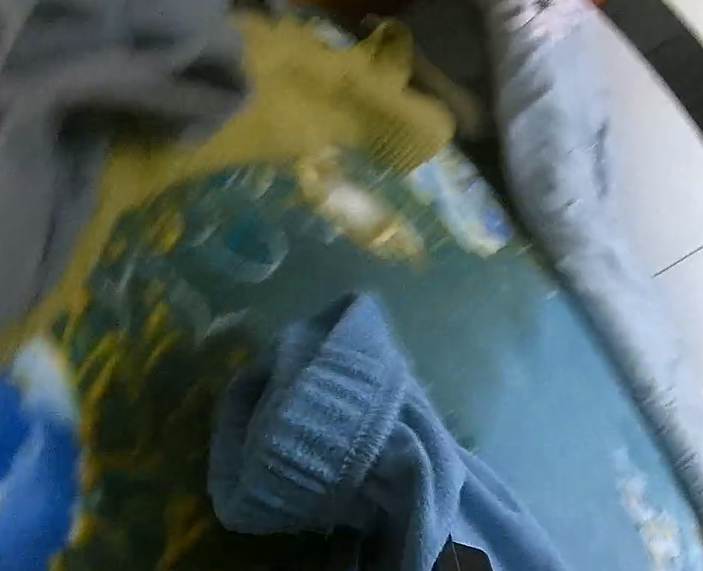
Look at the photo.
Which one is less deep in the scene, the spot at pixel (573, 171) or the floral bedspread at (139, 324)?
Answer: floral bedspread at (139, 324)
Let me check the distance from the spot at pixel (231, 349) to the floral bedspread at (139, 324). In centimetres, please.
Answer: 4
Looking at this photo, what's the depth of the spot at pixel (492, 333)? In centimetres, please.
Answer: 37
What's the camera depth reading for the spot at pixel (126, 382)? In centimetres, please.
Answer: 15
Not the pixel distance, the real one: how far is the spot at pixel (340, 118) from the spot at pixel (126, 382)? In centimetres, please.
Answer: 28
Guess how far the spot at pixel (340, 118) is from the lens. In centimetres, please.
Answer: 35
